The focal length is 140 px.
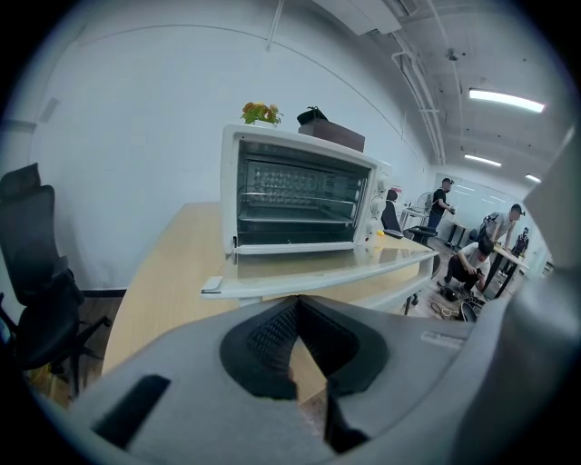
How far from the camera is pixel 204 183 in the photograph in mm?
798

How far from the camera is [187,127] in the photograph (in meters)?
0.605

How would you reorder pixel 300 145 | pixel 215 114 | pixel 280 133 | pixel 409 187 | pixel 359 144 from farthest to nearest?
pixel 409 187, pixel 215 114, pixel 359 144, pixel 300 145, pixel 280 133

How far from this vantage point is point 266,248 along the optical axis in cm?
30.3

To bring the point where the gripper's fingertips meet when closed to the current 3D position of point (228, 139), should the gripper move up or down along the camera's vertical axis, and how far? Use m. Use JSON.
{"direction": "up", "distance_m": 0.210}

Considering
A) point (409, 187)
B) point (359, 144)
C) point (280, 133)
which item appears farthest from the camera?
point (409, 187)

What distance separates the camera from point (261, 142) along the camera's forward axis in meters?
0.221

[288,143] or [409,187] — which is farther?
[409,187]

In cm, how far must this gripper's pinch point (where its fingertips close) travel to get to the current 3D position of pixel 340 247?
28.8

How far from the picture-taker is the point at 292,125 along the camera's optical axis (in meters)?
0.963

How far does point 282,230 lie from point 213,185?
31.09 inches

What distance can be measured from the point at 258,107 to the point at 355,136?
31.4 centimetres

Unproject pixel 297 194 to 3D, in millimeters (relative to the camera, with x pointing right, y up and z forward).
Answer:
(9, 139, 522)

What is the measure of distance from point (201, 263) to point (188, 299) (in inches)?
3.97

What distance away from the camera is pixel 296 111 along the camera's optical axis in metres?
0.924

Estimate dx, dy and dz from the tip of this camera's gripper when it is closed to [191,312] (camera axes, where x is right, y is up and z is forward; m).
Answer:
(-0.160, -0.067, 0.044)

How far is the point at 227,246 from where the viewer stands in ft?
0.894

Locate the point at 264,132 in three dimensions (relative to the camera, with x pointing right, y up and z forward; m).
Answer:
(-0.053, 0.173, 0.208)

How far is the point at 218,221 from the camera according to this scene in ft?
1.702

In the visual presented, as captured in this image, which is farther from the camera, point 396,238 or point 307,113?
point 396,238

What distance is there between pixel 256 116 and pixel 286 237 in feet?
1.175

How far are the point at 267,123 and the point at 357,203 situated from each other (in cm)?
34.4

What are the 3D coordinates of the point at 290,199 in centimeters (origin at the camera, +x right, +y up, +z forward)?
(-1.9, 12.0, 51.9)

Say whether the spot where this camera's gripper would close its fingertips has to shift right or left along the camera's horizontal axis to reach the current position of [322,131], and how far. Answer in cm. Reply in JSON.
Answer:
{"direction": "right", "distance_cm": 7.0}

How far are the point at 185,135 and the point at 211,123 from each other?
0.182 m

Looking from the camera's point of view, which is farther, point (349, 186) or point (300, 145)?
point (349, 186)

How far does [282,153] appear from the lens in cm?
28.0
